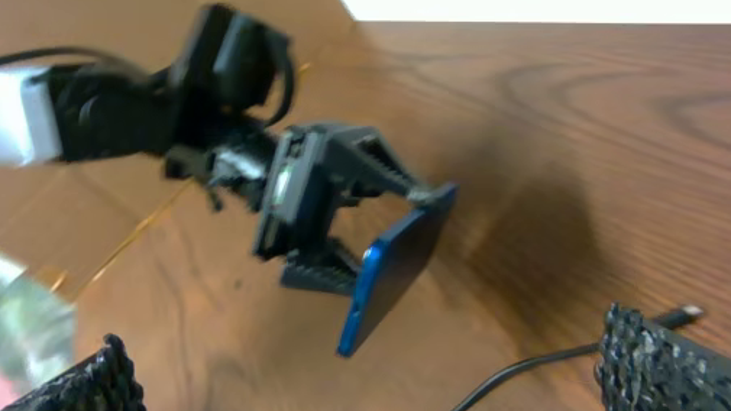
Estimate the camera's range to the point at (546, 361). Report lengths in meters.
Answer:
0.316 m
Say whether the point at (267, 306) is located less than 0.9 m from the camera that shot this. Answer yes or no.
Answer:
yes
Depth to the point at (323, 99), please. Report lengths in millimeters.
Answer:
812 mm
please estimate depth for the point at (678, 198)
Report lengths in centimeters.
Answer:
34.0 cm
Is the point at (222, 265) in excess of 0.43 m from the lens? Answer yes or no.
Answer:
yes
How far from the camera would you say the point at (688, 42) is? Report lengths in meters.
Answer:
0.425 m
